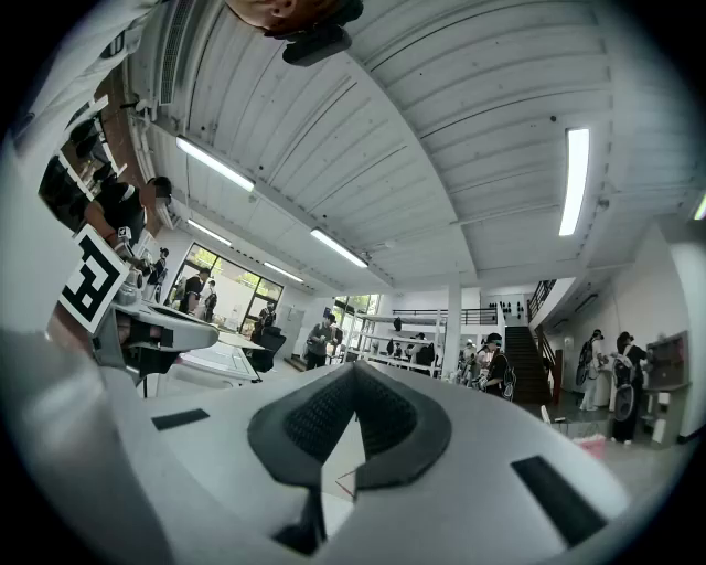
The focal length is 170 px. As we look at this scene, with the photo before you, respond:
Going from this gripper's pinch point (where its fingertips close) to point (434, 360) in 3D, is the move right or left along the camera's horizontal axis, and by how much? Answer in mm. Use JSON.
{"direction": "right", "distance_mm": 1242}

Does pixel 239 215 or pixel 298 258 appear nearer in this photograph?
pixel 239 215

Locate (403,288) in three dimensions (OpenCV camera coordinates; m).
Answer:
(1.176, 0.201, 4.007)

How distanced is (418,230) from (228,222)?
4.122m

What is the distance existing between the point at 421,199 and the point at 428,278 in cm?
217.6

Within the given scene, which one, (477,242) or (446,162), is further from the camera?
(477,242)

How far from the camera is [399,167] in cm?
156.7

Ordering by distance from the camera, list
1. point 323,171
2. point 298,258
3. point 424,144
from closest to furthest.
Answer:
point 424,144, point 323,171, point 298,258

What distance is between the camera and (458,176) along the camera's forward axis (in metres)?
1.451

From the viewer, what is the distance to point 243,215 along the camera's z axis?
9.874ft

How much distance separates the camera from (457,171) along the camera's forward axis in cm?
141.3

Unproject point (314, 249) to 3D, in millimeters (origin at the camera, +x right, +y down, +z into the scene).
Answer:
(-922, -694, 3689)

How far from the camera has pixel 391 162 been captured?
154.5 centimetres

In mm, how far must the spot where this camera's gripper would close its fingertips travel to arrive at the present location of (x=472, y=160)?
2059

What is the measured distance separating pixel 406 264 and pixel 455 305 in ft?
4.214

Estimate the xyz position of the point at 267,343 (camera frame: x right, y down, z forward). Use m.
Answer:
(-1.501, 1.082, 2.548)

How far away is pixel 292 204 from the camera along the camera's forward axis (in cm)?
239.1

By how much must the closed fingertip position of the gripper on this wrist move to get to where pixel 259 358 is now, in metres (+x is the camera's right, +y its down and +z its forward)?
(-1.539, 1.204, 2.226)

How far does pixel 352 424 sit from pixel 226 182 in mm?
4334

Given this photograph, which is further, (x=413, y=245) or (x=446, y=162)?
(x=413, y=245)

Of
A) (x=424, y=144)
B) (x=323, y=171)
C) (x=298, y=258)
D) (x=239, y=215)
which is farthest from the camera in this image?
(x=298, y=258)

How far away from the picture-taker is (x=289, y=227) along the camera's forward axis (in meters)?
3.116

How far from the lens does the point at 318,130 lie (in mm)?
1349

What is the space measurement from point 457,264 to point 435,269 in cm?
50.0

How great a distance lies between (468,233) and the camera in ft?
7.079

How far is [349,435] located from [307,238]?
11.243 feet

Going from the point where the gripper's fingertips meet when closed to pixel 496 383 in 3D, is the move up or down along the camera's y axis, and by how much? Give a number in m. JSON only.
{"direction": "down", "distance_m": 1.183}
